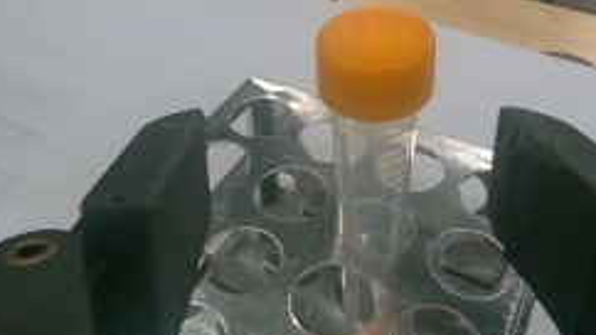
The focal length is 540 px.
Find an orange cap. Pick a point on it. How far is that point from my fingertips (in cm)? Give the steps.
Where the fingertips would meet: at (354, 186), depth: about 11.2 cm
Orange cap: at (375, 40), depth: about 9.1 cm
Forward = object depth - fingertip depth = 9.1 - 11.2 = -2.1 cm
Right of the fingertips: about 0.2 cm
Down from the fingertips: about -2.6 cm
Total distance = sqrt(forward^2 + right^2 + down^2) = sqrt((-2.1)^2 + 0.2^2 + (-2.6)^2) = 3.3 cm
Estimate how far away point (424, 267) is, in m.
0.123
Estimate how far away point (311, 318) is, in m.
0.114
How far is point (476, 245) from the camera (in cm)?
12.7
